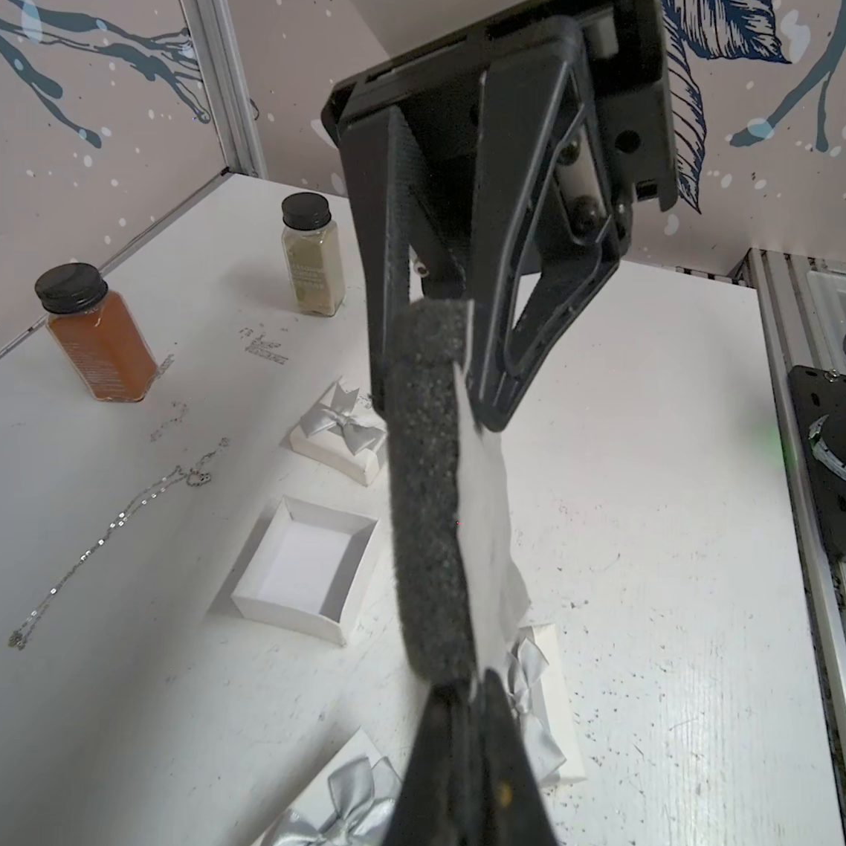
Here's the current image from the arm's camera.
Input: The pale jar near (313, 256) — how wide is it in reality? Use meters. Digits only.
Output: 0.051
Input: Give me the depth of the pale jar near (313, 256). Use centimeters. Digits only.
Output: 47.2
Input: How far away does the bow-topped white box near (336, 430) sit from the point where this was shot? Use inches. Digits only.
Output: 15.9
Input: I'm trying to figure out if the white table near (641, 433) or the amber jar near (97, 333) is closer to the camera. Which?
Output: amber jar
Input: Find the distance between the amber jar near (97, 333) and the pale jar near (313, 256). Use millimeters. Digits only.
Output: 183
